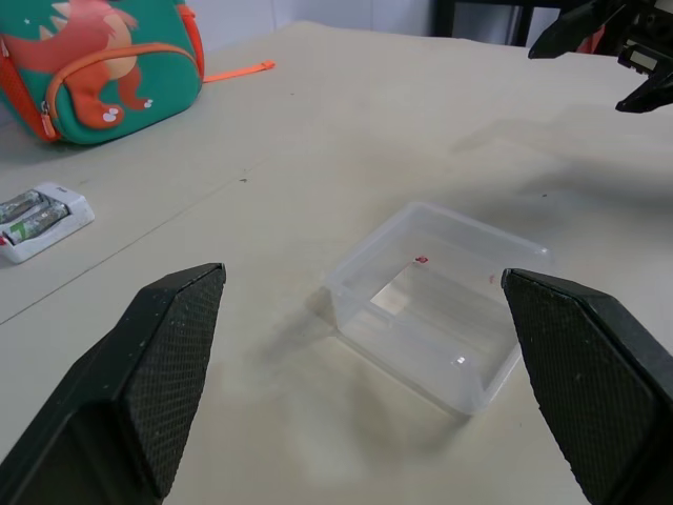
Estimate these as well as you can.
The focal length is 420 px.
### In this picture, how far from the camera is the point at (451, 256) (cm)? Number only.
28.6

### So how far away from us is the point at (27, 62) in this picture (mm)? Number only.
421

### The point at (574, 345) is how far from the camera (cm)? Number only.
7.3

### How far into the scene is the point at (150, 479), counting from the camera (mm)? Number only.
64

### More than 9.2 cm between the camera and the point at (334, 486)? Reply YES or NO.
YES

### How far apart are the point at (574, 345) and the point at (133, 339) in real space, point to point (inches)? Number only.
2.9

